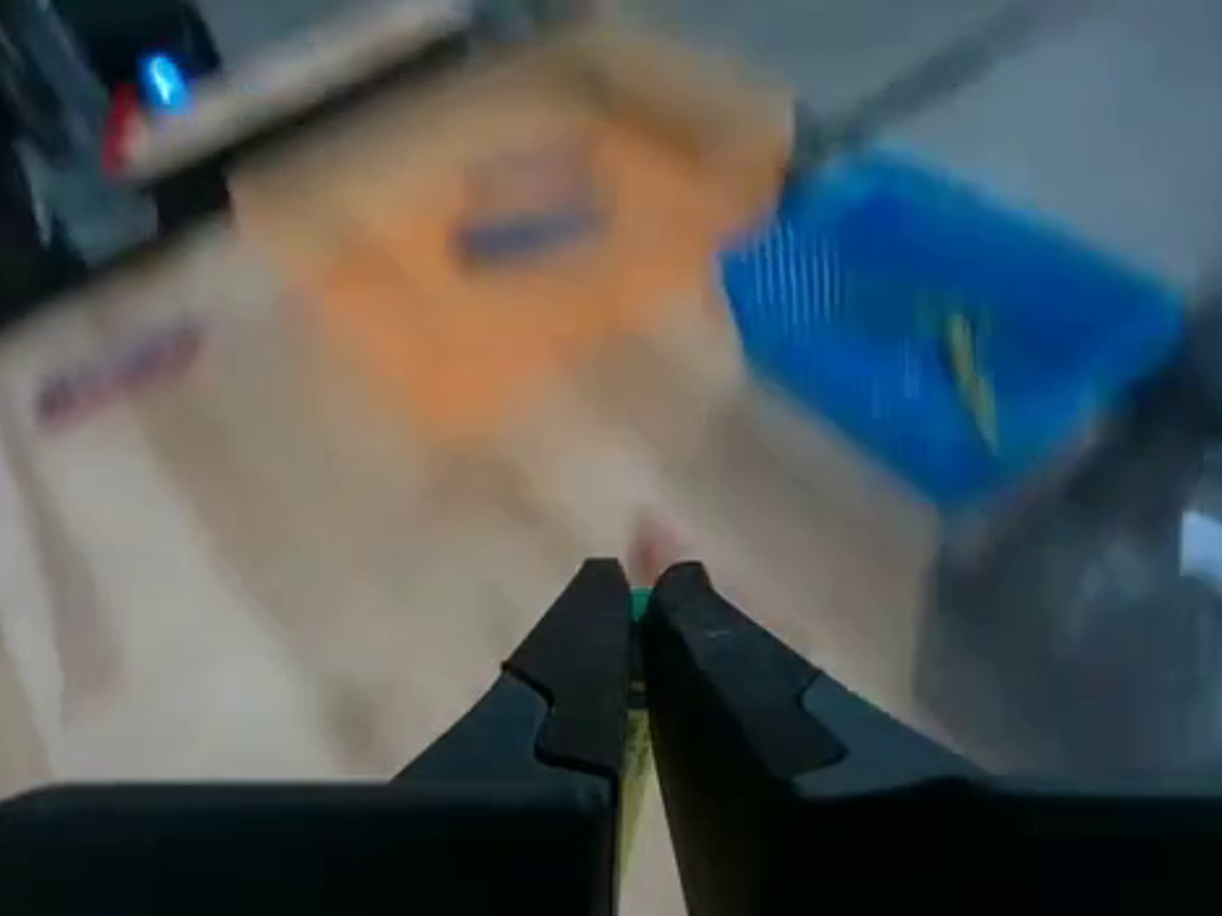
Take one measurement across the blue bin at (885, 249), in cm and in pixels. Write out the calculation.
Actual size ~ 12.0 cm
Edge pixels: (852, 434), (1014, 212)
Apparent size = sqrt((1014 - 852)**2 + (434 - 212)**2) = 275 px
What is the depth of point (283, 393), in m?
0.443
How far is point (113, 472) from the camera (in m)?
0.425
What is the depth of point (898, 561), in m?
0.334
